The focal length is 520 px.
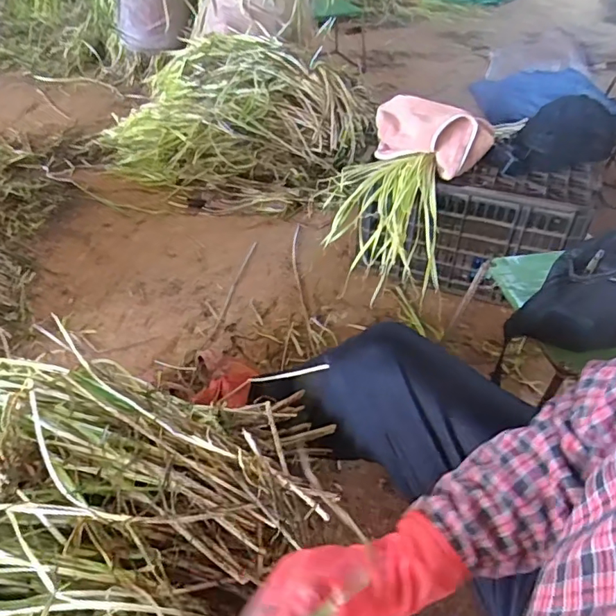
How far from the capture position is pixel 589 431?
367 mm

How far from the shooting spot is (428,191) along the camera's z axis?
102.0cm

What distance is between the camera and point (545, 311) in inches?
26.36

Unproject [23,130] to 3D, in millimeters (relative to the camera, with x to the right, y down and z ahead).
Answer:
(-974, -607, 1777)

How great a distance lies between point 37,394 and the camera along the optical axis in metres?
0.584

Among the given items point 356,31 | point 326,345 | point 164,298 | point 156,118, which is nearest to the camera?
point 326,345

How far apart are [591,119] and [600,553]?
47.73 inches

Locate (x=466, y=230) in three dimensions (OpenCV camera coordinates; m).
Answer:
(0.333, -0.162, 1.089)

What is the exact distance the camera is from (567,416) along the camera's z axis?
0.407 m

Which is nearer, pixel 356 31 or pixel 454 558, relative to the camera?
pixel 454 558

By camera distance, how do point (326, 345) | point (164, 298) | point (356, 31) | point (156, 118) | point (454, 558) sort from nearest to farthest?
point (454, 558) < point (326, 345) < point (164, 298) < point (156, 118) < point (356, 31)

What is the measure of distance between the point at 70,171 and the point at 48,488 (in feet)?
4.358

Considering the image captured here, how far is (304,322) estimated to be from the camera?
44.49 inches

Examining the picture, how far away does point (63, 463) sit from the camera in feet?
1.711

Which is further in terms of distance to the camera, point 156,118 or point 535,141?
point 156,118

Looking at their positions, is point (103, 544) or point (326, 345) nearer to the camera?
point (103, 544)

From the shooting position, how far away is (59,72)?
2166 millimetres

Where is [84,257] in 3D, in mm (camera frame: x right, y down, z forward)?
(-557, -127, 1291)

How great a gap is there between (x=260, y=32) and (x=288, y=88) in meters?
0.237

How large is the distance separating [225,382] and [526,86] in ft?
4.058

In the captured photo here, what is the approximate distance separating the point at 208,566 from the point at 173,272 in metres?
0.838

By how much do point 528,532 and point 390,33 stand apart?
8.642 ft

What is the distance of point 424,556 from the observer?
40.5cm
